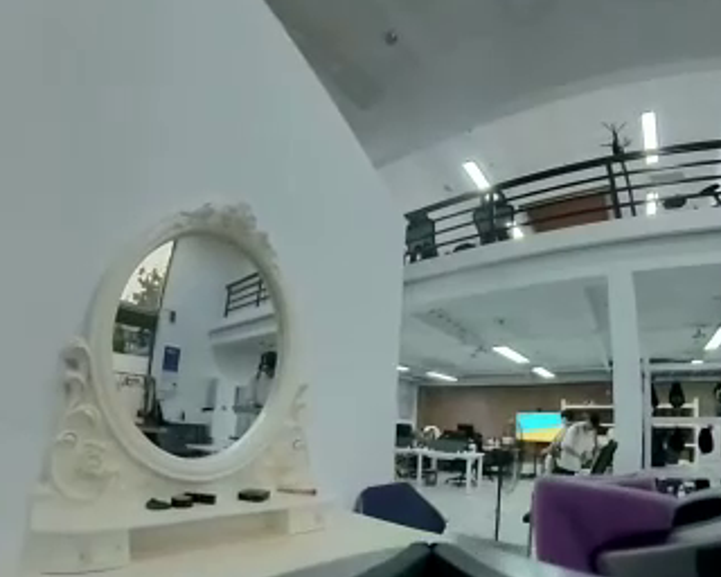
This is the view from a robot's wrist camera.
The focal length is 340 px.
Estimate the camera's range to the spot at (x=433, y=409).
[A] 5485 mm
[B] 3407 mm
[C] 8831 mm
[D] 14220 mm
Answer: [A]
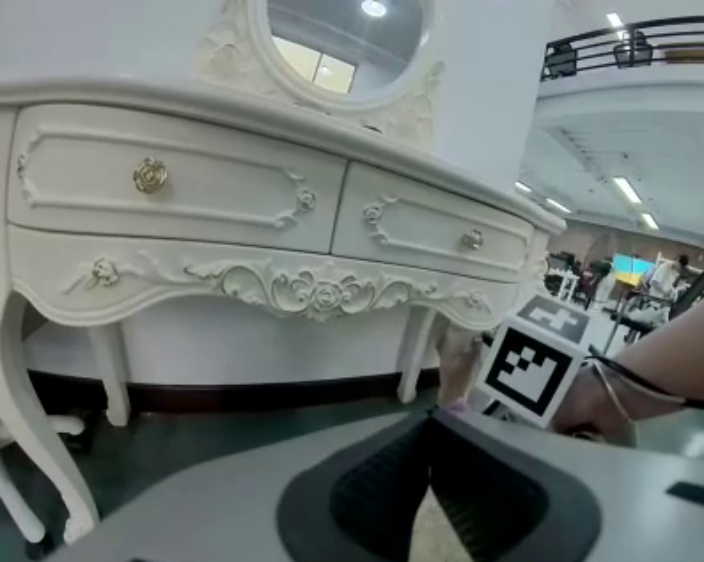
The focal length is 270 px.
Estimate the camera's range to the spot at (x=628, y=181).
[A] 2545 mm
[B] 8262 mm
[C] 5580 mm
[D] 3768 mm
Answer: [A]
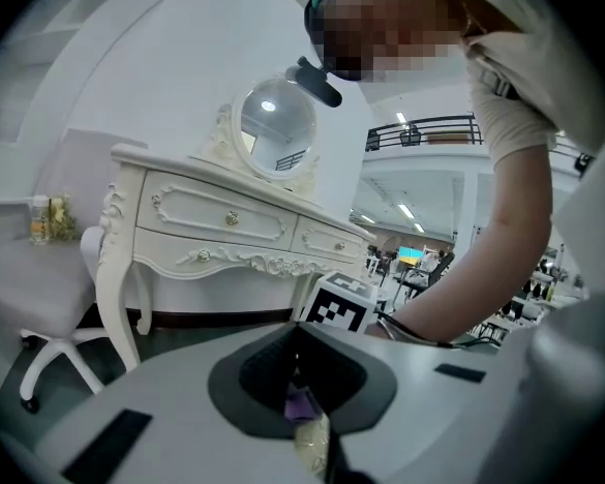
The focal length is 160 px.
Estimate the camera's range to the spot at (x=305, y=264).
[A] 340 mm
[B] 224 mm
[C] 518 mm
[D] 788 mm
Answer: [C]
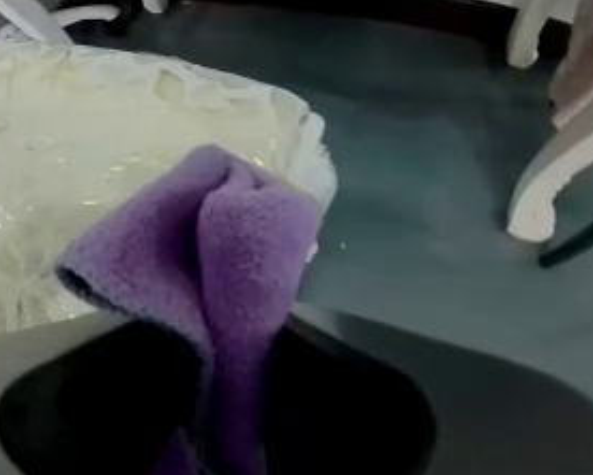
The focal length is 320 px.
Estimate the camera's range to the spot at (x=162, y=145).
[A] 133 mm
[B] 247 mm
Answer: [A]
